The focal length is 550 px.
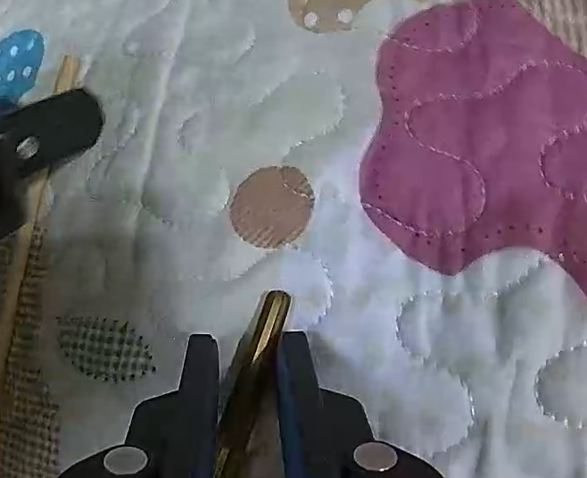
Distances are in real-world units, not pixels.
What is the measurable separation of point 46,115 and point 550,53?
0.441ft

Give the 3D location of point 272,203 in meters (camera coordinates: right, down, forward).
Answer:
(-0.005, -0.009, 0.137)

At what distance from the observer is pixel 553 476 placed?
0.321 feet

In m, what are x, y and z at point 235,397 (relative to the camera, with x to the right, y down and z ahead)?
(-0.013, 0.037, 0.123)

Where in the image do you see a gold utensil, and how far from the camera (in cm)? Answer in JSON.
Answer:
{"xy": [252, 376], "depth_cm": 12.3}

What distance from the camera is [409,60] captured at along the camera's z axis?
135 mm

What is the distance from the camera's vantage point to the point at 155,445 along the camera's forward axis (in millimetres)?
84

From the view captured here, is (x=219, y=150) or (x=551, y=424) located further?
(x=219, y=150)

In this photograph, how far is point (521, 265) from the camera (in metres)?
0.113

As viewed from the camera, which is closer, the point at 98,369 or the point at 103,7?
the point at 98,369

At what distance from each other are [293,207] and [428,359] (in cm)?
4.9

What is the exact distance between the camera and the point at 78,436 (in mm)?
135

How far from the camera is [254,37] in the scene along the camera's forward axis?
154 millimetres

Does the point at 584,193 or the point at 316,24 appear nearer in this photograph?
the point at 584,193

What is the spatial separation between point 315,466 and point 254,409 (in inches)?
1.71

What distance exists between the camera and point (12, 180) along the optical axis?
0.309 feet

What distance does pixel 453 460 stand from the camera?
0.347 feet

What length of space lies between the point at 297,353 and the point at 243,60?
86mm
